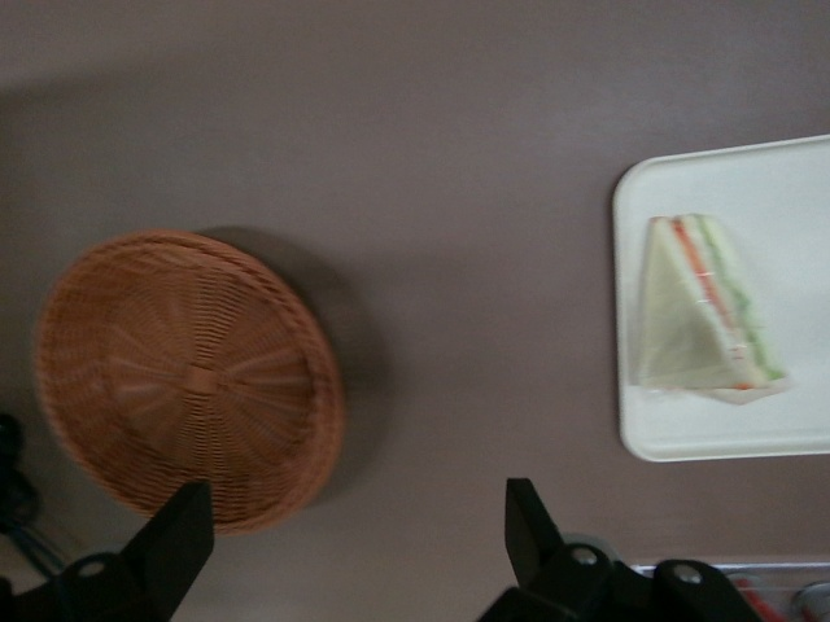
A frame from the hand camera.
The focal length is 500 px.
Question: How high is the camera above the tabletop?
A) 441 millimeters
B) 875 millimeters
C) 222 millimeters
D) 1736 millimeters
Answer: A

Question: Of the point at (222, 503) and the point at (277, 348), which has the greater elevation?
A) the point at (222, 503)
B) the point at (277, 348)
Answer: A

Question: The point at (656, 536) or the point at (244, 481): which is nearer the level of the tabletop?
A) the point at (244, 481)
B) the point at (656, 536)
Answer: B

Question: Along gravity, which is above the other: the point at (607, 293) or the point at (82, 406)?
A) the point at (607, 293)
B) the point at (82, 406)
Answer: B

